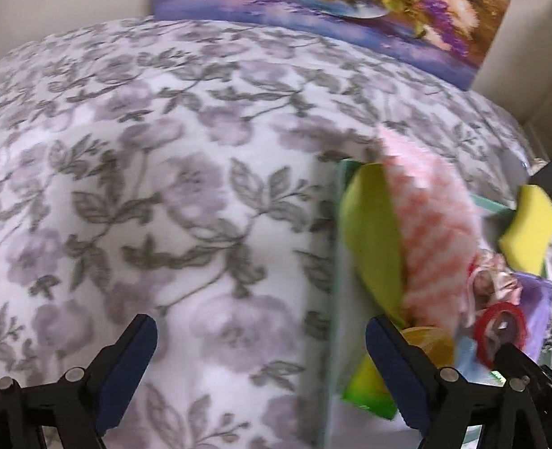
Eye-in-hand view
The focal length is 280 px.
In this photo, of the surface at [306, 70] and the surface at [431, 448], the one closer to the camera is the surface at [431, 448].
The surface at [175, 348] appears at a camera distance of 6.5 inches.
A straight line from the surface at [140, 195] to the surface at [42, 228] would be 4.2 inches long.
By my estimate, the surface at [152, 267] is 7.4 inches from the camera.
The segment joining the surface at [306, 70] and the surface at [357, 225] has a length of 8.2 inches.
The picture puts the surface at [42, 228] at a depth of 7.3 inches.
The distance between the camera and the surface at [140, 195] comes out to 8.4 inches.
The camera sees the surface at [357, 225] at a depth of 8.3 inches.
